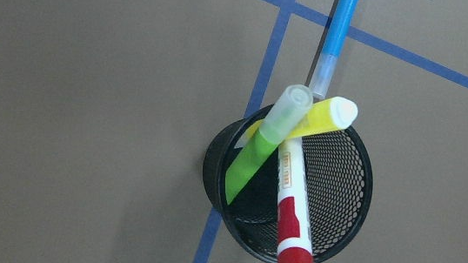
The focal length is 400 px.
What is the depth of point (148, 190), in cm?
29.4
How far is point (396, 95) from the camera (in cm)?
35.6
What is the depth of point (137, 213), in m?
0.29
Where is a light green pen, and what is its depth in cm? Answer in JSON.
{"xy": [295, 102], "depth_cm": 20.6}
